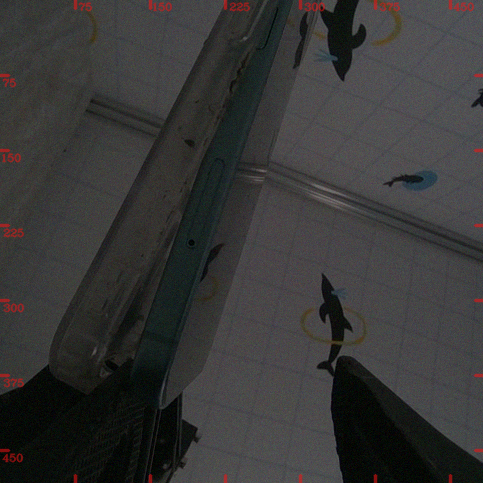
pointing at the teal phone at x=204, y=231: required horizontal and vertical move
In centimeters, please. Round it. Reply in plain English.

Move 1 centimeter left and 4 centimeters up.

